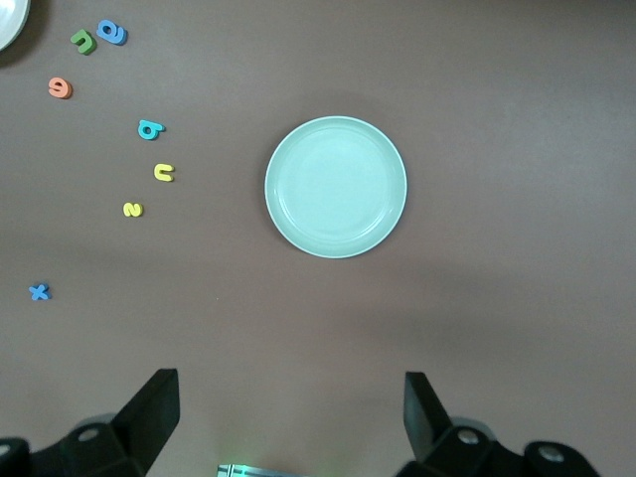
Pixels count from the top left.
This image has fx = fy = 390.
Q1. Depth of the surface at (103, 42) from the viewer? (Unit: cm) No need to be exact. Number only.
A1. 51

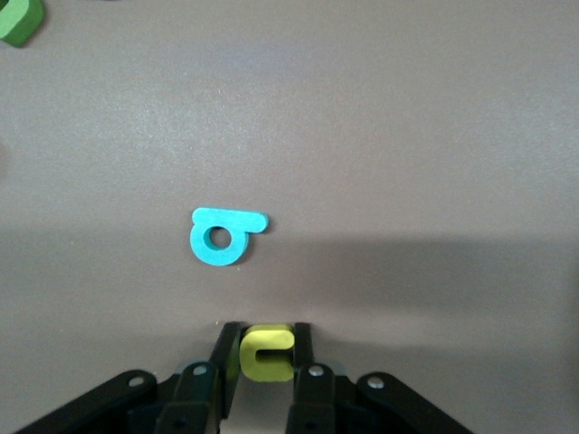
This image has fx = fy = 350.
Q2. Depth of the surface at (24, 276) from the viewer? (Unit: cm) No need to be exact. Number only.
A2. 16

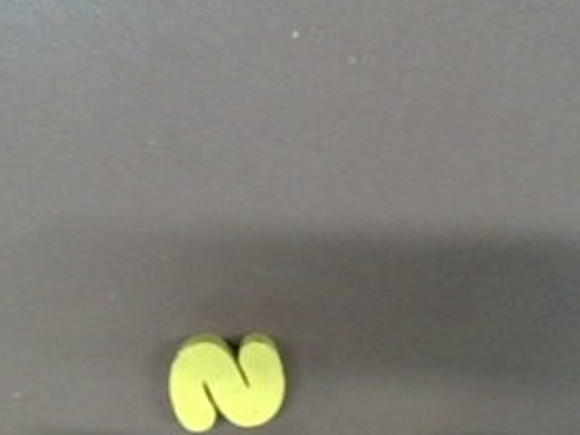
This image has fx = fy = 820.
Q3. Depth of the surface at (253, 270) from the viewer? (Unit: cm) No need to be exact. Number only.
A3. 18

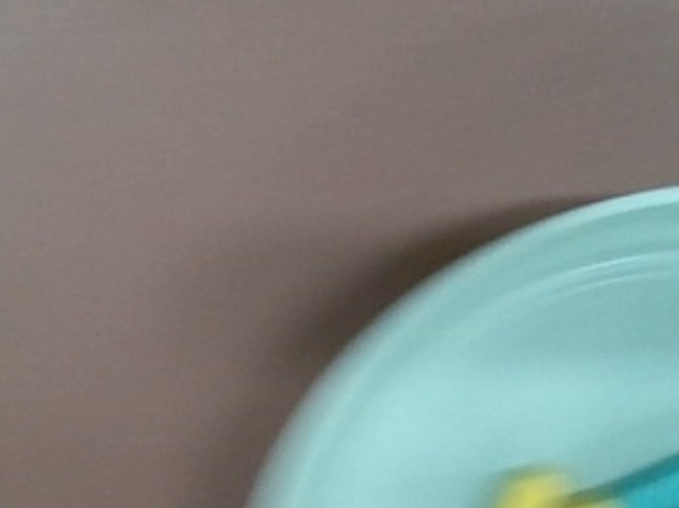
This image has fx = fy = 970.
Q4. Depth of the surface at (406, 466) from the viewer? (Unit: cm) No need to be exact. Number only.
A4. 23

